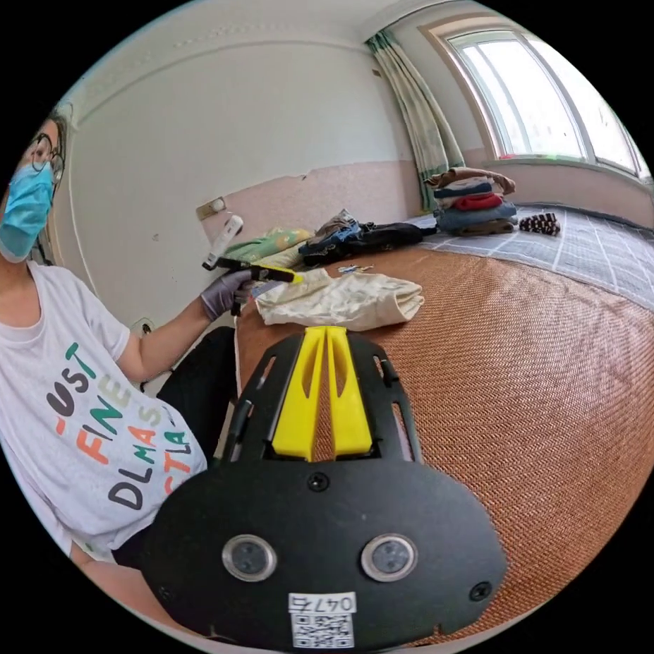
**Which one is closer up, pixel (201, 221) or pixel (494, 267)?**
pixel (494, 267)

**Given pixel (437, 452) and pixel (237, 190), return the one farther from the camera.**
pixel (237, 190)

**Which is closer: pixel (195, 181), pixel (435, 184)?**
pixel (435, 184)

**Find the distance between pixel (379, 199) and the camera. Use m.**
2.09 m

